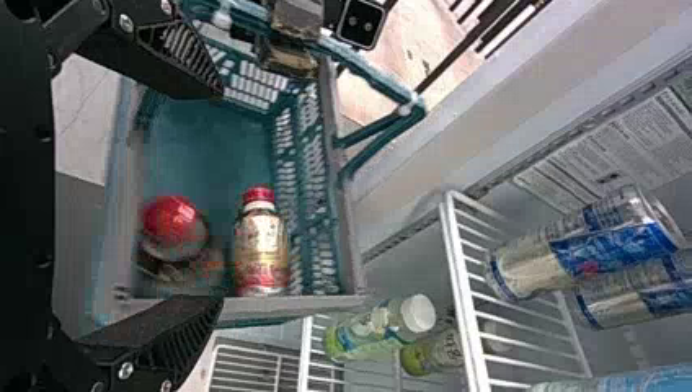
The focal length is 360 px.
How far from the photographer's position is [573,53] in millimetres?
254

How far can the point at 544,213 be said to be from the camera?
40.1 centimetres

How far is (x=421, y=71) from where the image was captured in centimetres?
205.8

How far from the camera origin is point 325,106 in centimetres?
33.9

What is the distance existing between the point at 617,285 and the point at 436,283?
23.6cm

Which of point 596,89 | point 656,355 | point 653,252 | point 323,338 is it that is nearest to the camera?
point 653,252

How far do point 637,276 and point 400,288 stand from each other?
0.997 ft

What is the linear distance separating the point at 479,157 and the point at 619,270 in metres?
0.14

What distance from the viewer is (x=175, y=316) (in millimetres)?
147

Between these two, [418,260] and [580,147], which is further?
[418,260]

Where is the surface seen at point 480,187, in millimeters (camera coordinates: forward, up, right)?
(369, 8, 135)

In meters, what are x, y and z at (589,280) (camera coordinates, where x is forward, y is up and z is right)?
(0.270, -0.066, 0.183)

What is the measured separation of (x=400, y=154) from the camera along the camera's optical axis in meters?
0.36

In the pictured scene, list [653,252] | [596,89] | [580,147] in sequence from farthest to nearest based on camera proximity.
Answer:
1. [580,147]
2. [596,89]
3. [653,252]

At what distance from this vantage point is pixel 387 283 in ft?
1.82

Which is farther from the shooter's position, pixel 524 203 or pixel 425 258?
pixel 425 258

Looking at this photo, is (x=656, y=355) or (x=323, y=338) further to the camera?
(x=323, y=338)

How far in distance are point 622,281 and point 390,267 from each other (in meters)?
0.27

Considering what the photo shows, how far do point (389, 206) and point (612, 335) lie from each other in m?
0.29

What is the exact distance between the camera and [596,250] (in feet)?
0.83

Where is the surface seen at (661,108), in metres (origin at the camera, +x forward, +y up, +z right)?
(0.289, 0.071, 0.255)

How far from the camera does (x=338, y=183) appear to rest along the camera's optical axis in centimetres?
31.0

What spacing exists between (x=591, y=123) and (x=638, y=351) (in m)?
0.27
